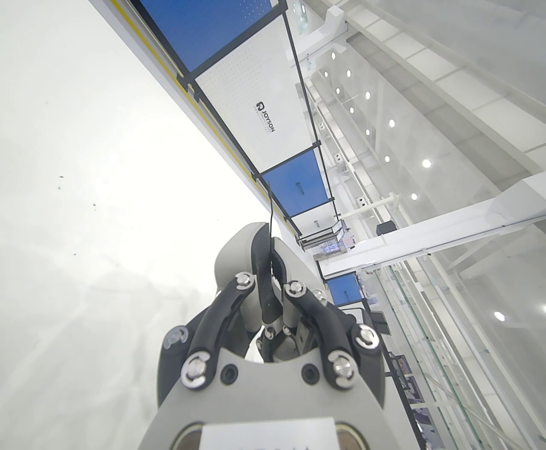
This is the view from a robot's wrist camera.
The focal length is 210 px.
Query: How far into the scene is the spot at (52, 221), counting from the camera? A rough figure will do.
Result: 14 centimetres.
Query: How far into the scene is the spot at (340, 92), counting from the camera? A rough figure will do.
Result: 630 centimetres.
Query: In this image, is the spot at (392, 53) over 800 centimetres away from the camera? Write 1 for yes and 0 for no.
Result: 0
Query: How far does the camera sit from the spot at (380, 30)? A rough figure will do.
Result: 419 centimetres.
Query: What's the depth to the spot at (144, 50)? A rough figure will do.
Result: 138 centimetres.
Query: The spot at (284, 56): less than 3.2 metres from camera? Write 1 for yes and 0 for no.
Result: 1
